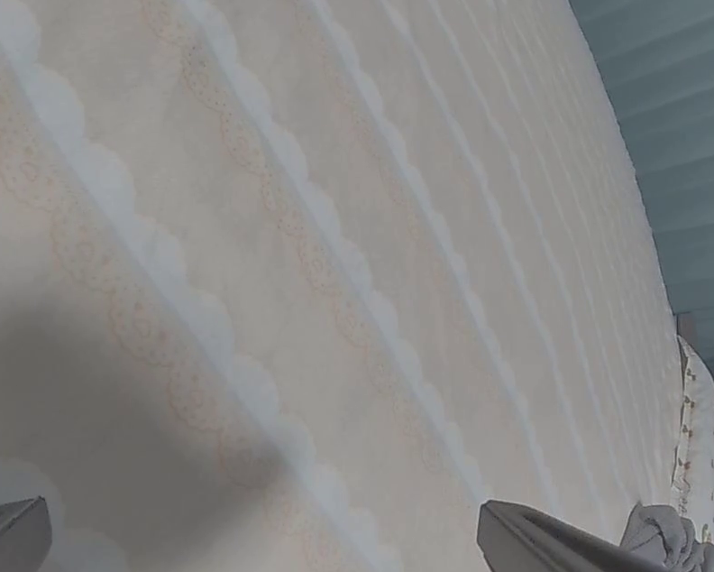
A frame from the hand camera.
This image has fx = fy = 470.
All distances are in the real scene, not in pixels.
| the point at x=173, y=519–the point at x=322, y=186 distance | 5.6 in |
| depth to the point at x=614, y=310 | 24.0 in |
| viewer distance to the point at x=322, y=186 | 7.8 in |
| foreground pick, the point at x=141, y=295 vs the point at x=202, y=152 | the point at x=141, y=295 |
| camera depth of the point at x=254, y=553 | 5.8 in |
